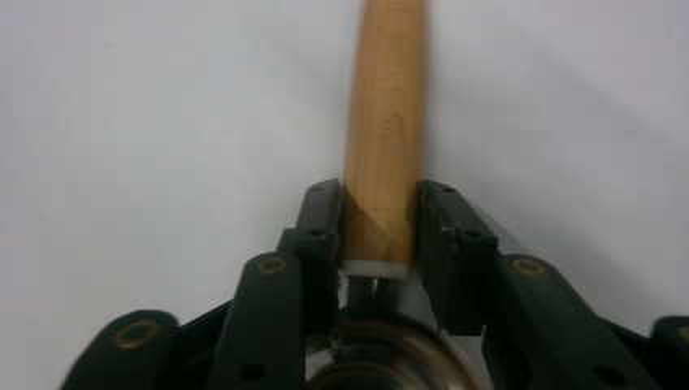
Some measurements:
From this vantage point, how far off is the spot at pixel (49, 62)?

Approximately 14.5 cm.

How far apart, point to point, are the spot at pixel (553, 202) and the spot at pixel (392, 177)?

Approximately 5.7 cm.

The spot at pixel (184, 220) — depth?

Approximately 12.5 cm.

